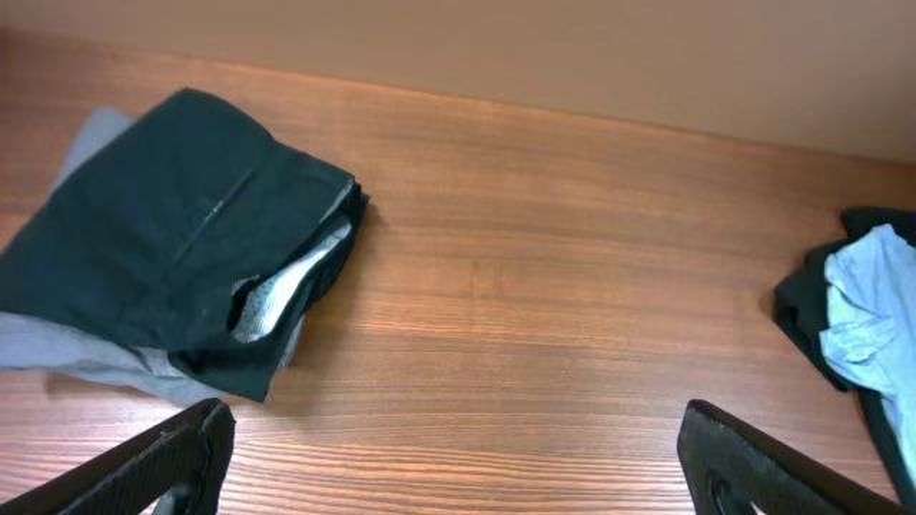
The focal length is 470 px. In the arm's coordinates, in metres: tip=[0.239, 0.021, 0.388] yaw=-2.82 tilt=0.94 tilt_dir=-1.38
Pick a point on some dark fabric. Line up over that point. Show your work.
Dark fabric: pixel (125, 259)
Going straight down, the gripper lands at: (383, 480)
Gap right in the picture: about -0.242 m
Gap up in the picture: about 0.169 m
Picture right, in the arm's axes = (cos(yaw), sin(yaw)) = (cos(-2.82), sin(-2.82)) = (-0.949, -0.316)
Picture up, in the arm's axes = (-sin(yaw), cos(yaw)) = (0.316, -0.949)
Move = gap right * picture right + gap up * picture up = -0.242 * (-0.949, -0.316) + 0.169 * (0.316, -0.949) = (0.283, -0.084) m
Target = tip + move = (0.239, 0.021) + (0.283, -0.084) = (0.522, -0.063) m
Distance to move = sqrt(0.283^2 + (-0.084)^2) = 0.295 m
Lined up already (within 0.02 m)? 0.295 >= 0.02, so no
